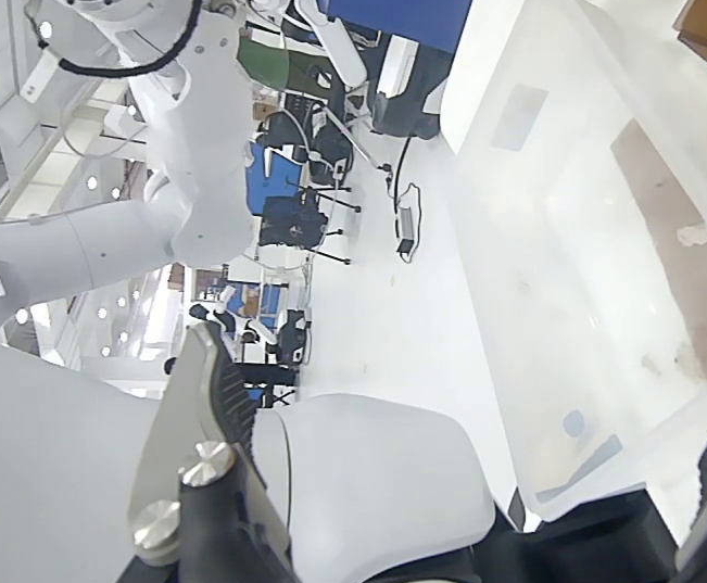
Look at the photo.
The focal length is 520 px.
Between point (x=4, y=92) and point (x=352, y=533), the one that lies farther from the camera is point (x=4, y=92).
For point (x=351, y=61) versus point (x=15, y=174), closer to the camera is point (x=351, y=61).
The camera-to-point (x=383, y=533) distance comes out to 43 cm.
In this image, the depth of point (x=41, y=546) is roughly 36 cm.
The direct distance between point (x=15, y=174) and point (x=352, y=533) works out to 655 cm.
